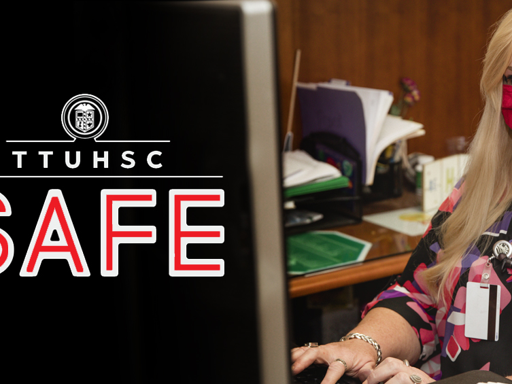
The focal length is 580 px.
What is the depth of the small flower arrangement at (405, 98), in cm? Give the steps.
Edges: (412, 79), (400, 116)
Real size ≈ 14.5 cm
Apparent size = sqrt((412 - 400)^2 + (116 - 79)^2) = 39 px
Depth = focal length * real size / apparent size = 580 * 14.5 / 39 = 215.6 cm
